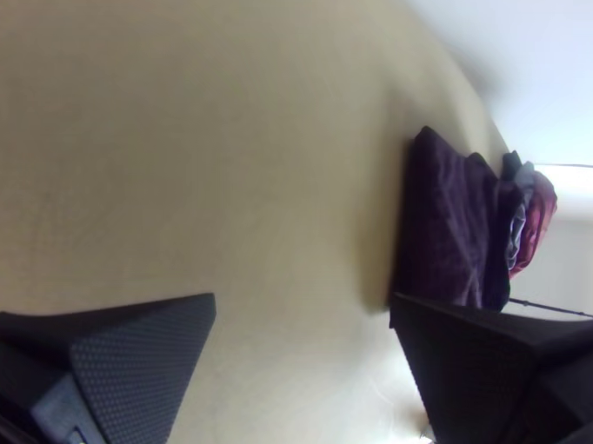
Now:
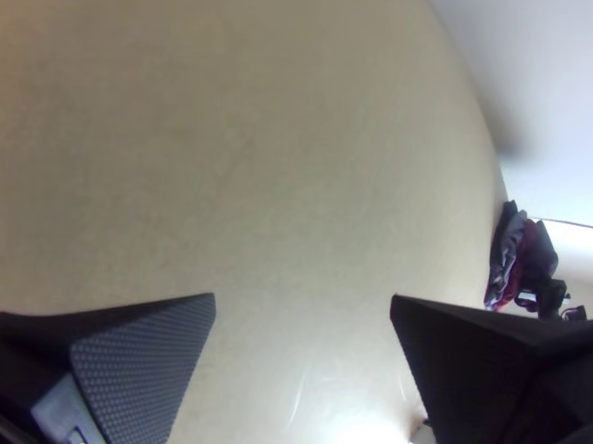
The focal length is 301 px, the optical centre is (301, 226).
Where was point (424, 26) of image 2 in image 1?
out of view
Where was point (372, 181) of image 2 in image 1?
[249, 185]
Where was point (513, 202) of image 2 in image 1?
[515, 154]
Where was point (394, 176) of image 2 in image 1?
[292, 168]
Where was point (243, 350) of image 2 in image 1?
hidden
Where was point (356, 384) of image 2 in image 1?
[303, 414]
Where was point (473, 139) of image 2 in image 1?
[441, 88]
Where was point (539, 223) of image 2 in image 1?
[544, 176]
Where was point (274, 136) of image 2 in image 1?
[76, 180]
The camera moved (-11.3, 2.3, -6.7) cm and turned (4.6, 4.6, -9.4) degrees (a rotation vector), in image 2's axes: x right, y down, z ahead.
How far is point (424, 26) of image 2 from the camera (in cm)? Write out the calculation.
In image 1: out of view, so can't triangulate
Depth by eye ≈ 31.3 cm
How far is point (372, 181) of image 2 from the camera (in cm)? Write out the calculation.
In image 1: (249, 185)
Lens distortion: small
Corrected for the turn = (249, 185) rotated by (-4.6, -4.6, 9.4) degrees = (230, 199)
Disparity in x = 230 - 372 = -142 px
Pixels from centre = 230 - 301 = -71 px
Depth = (focal length × move right - pixels from centre × move ahead) / disparity = (301 × (-11.3) - (-71) × (-6.7)) / (-142) = (-3401.3 - 475.7) / (-142) = -3877 / (-142) = 27.3 cm
